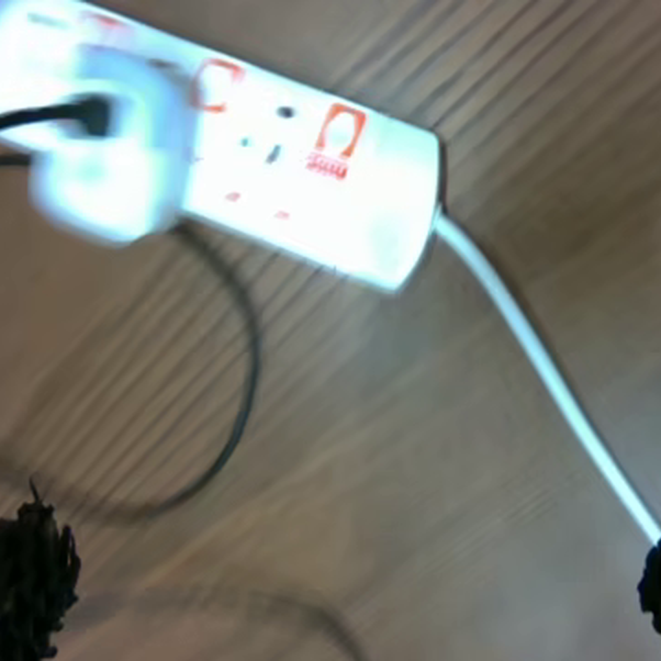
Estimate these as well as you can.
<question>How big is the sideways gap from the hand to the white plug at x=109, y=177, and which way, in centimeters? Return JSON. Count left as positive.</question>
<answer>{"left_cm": 9.9}</answer>
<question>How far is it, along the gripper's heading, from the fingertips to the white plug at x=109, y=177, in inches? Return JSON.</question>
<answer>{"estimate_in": 5.9}</answer>
